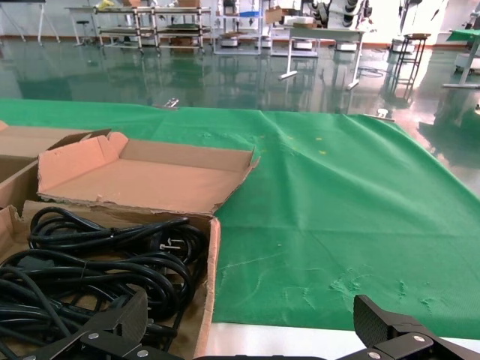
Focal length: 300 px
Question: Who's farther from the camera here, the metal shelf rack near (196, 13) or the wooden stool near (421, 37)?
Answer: The metal shelf rack.

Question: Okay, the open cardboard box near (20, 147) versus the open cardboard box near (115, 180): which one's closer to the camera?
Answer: The open cardboard box near (115, 180).

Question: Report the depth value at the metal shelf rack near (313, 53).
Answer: 406.5 cm.

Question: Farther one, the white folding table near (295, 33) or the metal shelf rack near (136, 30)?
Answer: The metal shelf rack.

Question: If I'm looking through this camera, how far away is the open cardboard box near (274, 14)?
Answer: 284.9 cm.

